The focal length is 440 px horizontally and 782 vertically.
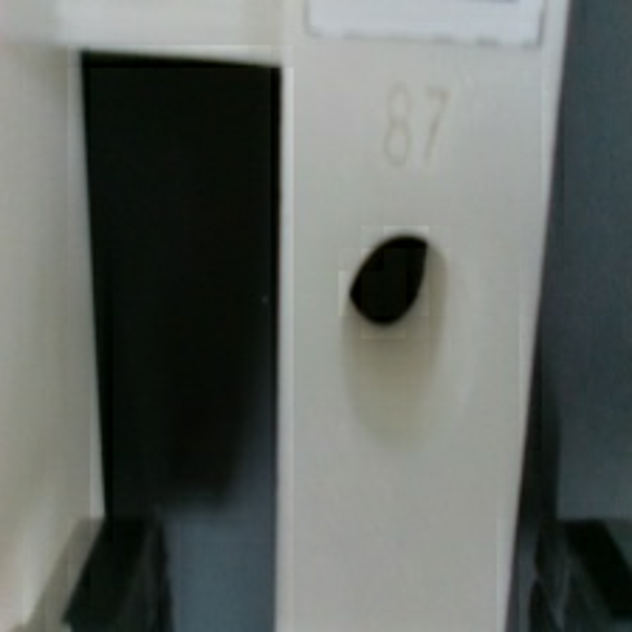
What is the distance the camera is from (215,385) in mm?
90

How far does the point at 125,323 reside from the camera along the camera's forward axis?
89 millimetres

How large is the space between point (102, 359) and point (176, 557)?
0.028 metres

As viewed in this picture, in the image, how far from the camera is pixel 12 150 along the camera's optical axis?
0.215 ft

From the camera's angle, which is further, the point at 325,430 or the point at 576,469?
the point at 576,469

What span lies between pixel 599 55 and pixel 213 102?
2.68 inches

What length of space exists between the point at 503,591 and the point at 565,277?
40 mm

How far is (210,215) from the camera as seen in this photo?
3.33 inches

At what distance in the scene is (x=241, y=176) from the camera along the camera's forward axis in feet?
0.273

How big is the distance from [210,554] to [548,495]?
7.0 centimetres

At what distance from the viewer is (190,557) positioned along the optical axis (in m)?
0.096

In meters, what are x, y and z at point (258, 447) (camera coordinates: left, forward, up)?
(0.013, 0.091, -0.016)

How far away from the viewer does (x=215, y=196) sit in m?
0.084

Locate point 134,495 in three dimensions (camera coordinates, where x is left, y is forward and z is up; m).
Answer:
(0.039, 0.094, -0.022)

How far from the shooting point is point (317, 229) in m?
0.054

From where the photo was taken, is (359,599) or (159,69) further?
(159,69)

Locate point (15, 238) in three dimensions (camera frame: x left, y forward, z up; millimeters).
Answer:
(46, 67, 6)

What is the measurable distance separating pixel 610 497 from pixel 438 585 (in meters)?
0.052

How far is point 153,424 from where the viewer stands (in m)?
0.092

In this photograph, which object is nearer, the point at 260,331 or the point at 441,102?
the point at 441,102
